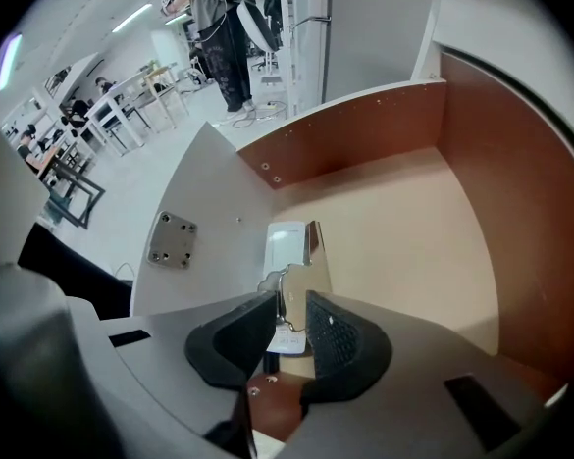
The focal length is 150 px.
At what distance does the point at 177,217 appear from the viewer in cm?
9.8

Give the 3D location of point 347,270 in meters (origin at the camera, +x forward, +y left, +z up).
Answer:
(0.150, -0.064, -0.044)

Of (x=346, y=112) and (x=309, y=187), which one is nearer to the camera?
(x=346, y=112)

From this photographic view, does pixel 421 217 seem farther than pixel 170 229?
Yes

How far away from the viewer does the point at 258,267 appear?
17.1 cm

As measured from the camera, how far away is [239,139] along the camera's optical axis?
99.4 centimetres

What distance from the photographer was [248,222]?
173 mm

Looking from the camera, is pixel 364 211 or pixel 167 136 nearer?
pixel 364 211

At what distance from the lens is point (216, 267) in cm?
12.3

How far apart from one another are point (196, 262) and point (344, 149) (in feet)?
0.653

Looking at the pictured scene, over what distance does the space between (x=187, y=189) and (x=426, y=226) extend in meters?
0.232

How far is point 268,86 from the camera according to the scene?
1354 mm

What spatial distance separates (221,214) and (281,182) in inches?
4.63

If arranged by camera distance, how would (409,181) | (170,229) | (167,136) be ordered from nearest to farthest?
(170,229) < (409,181) < (167,136)

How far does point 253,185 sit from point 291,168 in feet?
0.192

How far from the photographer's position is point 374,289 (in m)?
0.131

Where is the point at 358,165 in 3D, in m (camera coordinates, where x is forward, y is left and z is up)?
(0.183, -0.099, 0.089)

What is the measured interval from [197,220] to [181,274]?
4.6 centimetres

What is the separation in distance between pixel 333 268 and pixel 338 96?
1.780 feet

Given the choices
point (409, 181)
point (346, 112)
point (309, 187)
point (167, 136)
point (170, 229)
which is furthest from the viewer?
point (167, 136)

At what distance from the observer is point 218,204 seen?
137 millimetres

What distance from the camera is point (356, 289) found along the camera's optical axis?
0.139 meters

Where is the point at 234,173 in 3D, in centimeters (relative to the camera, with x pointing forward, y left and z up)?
(16.5, 6.4, 6.7)
